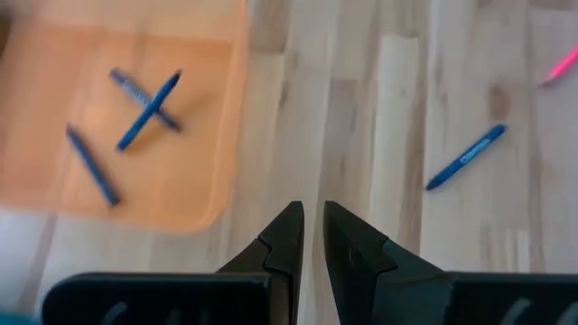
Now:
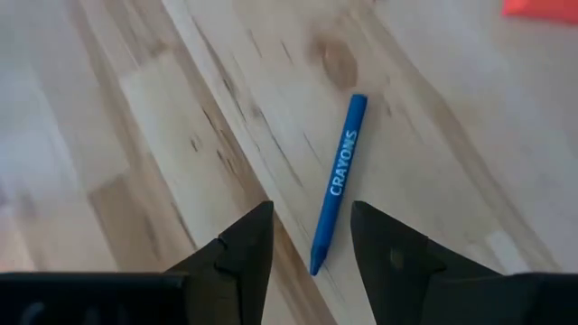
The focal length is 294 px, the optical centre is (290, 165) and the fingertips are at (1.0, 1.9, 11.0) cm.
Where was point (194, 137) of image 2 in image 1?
[405, 89]
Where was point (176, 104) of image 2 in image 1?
[405, 67]
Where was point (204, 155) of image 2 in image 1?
[405, 101]
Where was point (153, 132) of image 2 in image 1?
[385, 71]
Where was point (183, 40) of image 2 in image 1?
[428, 39]
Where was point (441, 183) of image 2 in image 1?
[512, 193]
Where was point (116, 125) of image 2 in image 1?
[368, 55]
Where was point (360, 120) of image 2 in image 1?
[496, 137]
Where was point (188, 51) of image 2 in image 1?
[428, 46]
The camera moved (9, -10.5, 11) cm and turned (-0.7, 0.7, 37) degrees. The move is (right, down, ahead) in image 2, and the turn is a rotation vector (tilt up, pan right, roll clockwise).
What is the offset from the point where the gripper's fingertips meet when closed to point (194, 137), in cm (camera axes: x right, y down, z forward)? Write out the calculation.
Same point in image 1: (405, 89)
Lens distortion: small
Without the rotation = (405, 89) rotated by (0.7, -0.7, -37) degrees = (332, 33)
Parallax in x = 332 - 194 = 138 px
Pixels from centre = 332 - 290 = 42 px
Depth = (focal length · move right - pixels from centre · move ahead) / parallax = (294 · 9 - 42 · 11) / 138 = (2646 - 462) / 138 = 2184 / 138 = 15.8 cm
Right of the camera = (x - centre x) · depth / focal length = (194 - 290) · 15.8 / 294 = -5.2 cm
Down from the camera = (y - centre y) · depth / focal length = (137 - 165) · 15.8 / 294 = -1.5 cm
From the fingertips = (right, down, depth) - fingertips = (-5.2, -1.5, 15.8) - (1.0, 1.9, 11.0) = (-6.2, -3.4, 4.8) cm
Between the fingers? no
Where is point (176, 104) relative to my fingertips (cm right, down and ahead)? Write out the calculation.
Same point in image 1: (405, 67)
Lens distortion: small
Without the rotation = (405, 67) rotated by (0.7, -0.7, -37) degrees = (318, 15)
Parallax in x = 318 - 176 = 142 px
Pixels from centre = 318 - 290 = 28 px
Depth = (focal length · move right - pixels from centre · move ahead) / parallax = (294 · 9 - 28 · 11) / 142 = (2646 - 308) / 142 = 2338 / 142 = 16.5 cm
Right of the camera = (x - centre x) · depth / focal length = (176 - 290) · 16.5 / 294 = -6.4 cm
Down from the camera = (y - centre y) · depth / focal length = (104 - 165) · 16.5 / 294 = -3.4 cm
From the fingertips = (right, down, depth) - fingertips = (-6.4, -3.4, 16.5) - (1.0, 1.9, 11.0) = (-7.4, -5.3, 5.5) cm
Between the fingers? no
